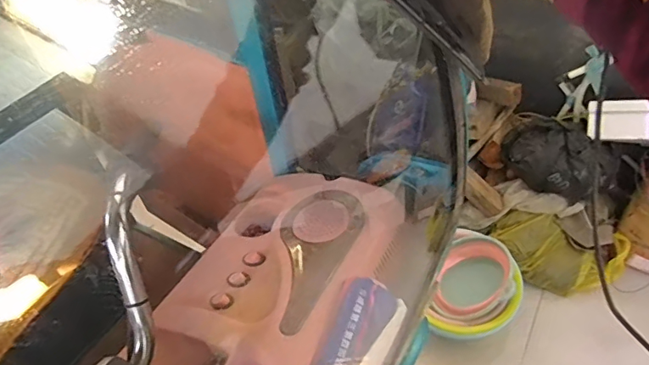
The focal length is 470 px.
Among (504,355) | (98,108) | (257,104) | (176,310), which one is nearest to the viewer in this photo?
(176,310)

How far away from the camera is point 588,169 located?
4.491 feet

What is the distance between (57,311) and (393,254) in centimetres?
74.2

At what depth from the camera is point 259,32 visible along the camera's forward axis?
0.628 m

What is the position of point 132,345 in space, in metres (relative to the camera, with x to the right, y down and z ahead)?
(-0.209, 0.179, 0.534)

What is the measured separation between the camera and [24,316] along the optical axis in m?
0.945

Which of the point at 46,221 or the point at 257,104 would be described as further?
the point at 46,221

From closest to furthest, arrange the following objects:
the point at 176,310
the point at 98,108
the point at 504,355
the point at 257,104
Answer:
the point at 176,310 < the point at 257,104 < the point at 98,108 < the point at 504,355

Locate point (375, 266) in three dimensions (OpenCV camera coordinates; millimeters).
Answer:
(68, 110, 612)

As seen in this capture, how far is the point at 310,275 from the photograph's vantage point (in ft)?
1.932

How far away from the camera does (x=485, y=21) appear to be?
0.401 metres

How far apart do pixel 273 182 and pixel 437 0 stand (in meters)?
0.429

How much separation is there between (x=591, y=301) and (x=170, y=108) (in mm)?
1335

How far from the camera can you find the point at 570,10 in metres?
0.309

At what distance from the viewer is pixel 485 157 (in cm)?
162.2

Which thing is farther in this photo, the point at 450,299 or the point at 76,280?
the point at 450,299

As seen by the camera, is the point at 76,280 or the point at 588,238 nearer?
the point at 76,280

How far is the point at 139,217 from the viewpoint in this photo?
1425mm

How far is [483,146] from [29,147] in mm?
1305

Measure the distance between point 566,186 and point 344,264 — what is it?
1096 millimetres

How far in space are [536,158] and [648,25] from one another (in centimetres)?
129.1

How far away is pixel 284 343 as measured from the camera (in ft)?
1.741

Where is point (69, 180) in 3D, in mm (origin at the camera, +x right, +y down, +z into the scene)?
(-534, -3, 1050)
